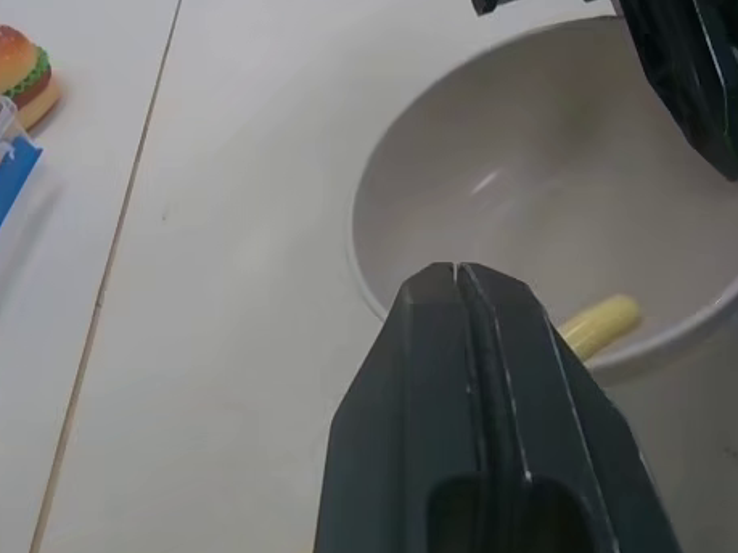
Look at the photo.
Q1. From this vantage point, how far off is the point at x=565, y=192, in centimeters? Leave out the unit.
A1. 23.0

Q2. From this vantage point, how far off is the bowl seen at x=574, y=190, in centimeters? Leave out the unit.
A2. 22.8

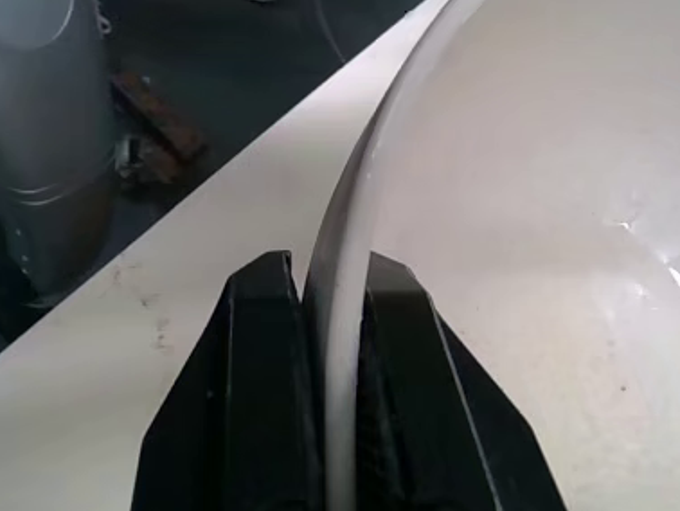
Q3. From this vantage point, how far off is the point at x=565, y=272, in centimeters? Leave out the unit.
A3. 14.3

Q4. From this vantage point, how far off is the point at x=677, y=465, in centimeters? Leave out the unit.
A4. 14.6

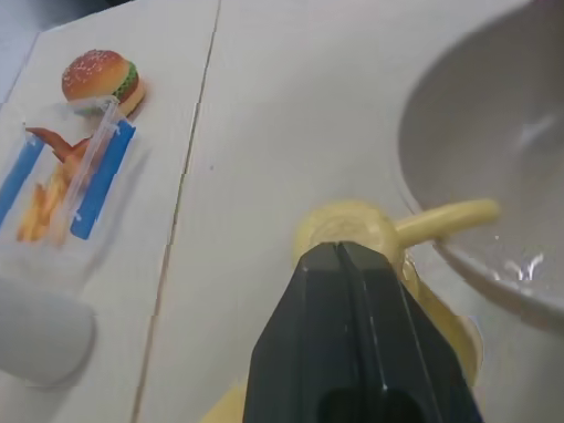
Q5. From this vantage point, how far off is the spout seen at x=448, y=216, in centimeters? Leave out the unit.
A5. 11.3

Q6. From this vantage point, how far off is the point at x=3, y=72, in centimeters? Leave out the unit.
A6. 74.0

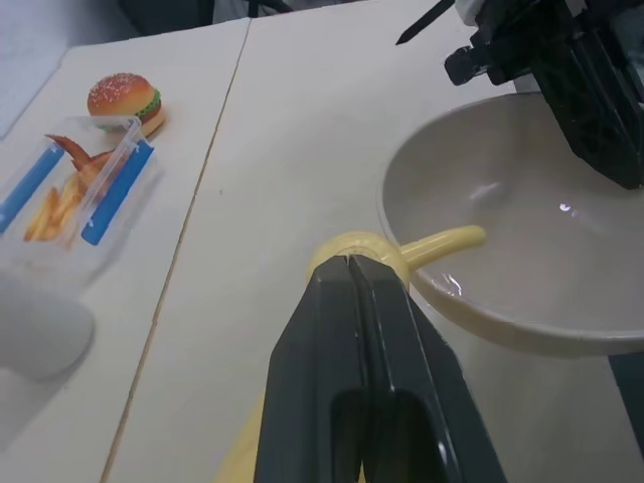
Q7. From this vantage point, how far off is the point at x=43, y=211, in centimeters? Leave out the unit.
A7. 45.3

Q8. From this vantage point, how far off is the pump spout seen at x=449, y=239, in centimeters? Leave out the unit.
A8. 12.2

